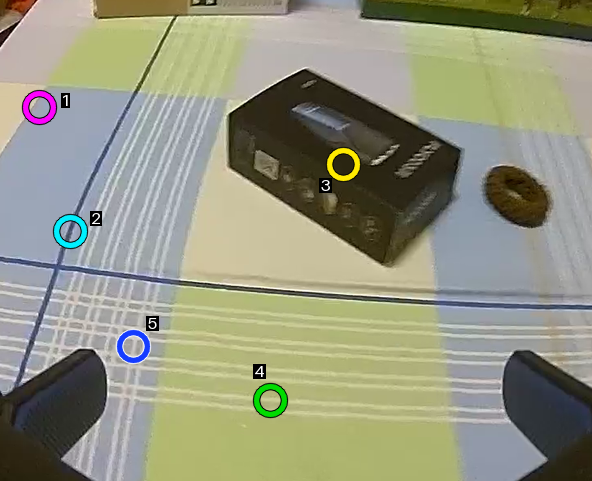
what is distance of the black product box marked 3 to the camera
34.1 centimeters or so.

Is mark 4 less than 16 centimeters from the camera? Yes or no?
no

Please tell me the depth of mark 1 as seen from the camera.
It's 42.2 centimeters away.

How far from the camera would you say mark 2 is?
34.8 centimeters.

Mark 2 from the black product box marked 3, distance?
About 16.7 centimeters apart.

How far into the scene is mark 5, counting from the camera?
Estimated at 30.2 centimeters.

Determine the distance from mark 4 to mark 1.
I get 28.6 centimeters.

